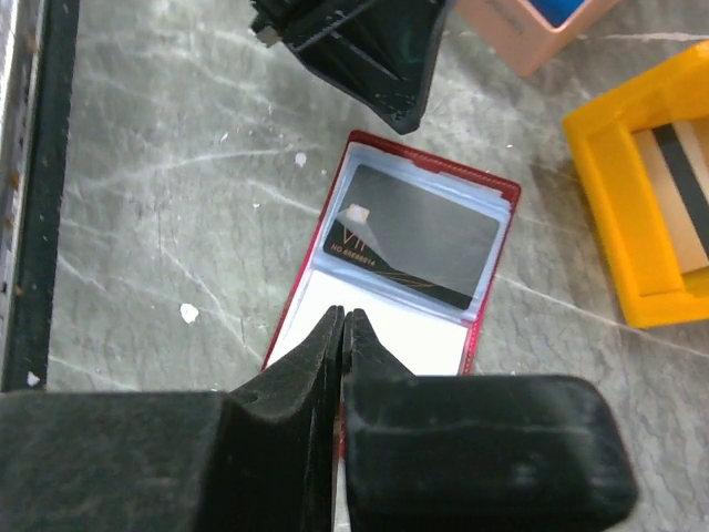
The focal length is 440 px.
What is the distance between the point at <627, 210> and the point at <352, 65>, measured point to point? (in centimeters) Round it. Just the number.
15
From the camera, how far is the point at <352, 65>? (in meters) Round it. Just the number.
0.19
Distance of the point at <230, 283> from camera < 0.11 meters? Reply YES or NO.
NO
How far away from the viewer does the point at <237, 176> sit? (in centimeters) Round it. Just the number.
25
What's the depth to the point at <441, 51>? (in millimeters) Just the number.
271
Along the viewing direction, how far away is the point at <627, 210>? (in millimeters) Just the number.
220
